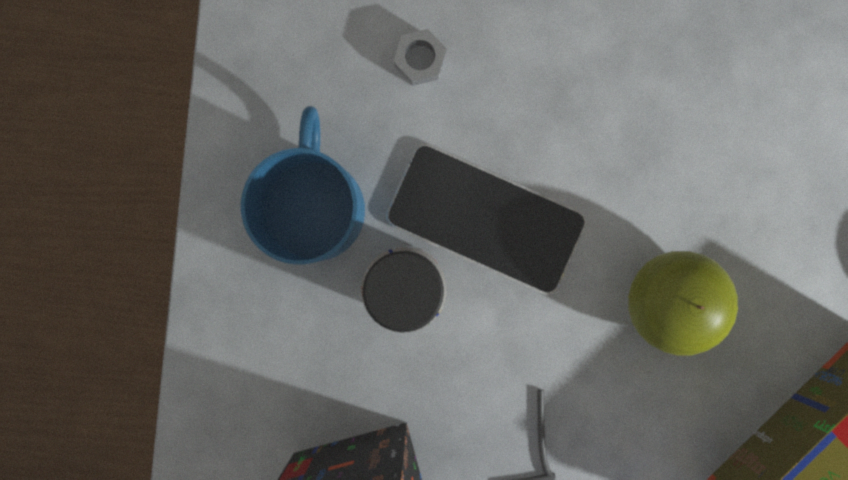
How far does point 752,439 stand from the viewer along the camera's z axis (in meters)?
0.67

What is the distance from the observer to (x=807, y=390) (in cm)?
66.0

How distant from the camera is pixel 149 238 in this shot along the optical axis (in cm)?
154.3

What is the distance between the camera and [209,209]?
673mm

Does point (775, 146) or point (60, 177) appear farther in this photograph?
point (60, 177)

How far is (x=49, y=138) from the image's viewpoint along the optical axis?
1.54m

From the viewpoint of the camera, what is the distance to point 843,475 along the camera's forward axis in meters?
0.59

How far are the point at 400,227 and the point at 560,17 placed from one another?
0.22 meters

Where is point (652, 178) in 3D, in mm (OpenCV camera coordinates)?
(191, -51, 673)

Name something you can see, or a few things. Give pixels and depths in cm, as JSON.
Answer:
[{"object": "phone", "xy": [486, 219], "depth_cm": 66.5}, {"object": "mug", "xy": [302, 201], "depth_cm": 66.9}]

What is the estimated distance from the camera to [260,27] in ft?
2.21

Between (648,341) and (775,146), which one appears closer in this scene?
(648,341)

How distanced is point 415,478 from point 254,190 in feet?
0.83

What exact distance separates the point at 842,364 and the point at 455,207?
33.7cm

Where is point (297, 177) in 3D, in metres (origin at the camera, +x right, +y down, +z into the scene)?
(-0.105, -0.052, 0.669)

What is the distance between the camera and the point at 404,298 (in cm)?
54.3

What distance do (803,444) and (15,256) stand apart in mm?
1428

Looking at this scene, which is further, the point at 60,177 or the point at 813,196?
the point at 60,177
